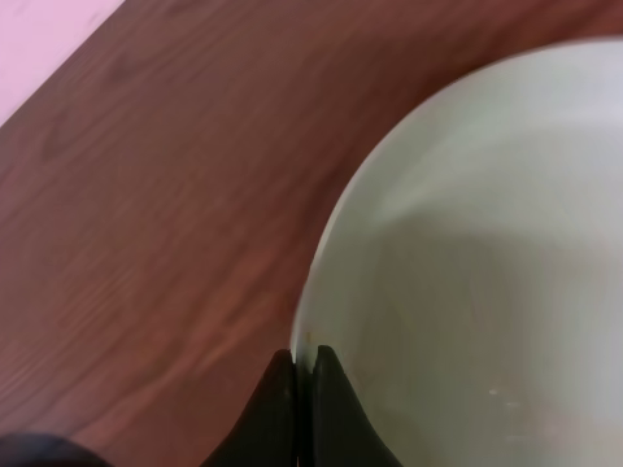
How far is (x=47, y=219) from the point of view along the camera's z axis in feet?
1.072

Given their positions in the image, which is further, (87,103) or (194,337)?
(87,103)

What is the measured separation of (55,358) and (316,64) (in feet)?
0.850

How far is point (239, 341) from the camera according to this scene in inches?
8.80

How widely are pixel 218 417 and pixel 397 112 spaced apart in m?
0.186

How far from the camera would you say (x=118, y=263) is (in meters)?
0.279

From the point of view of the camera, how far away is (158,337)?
246 millimetres

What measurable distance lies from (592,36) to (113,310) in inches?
11.95

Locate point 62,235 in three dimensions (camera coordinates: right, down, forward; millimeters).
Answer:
(-189, 1, 313)

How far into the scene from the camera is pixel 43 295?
0.301 metres

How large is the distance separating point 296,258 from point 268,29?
0.172 meters

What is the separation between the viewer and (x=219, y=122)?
282mm

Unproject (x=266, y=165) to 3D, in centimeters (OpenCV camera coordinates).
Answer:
(-2.7, -4.1, 25.4)

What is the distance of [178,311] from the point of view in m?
0.246

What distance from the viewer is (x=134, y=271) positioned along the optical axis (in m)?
0.271

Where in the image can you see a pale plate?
(536, 261)

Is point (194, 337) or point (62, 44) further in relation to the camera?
point (62, 44)
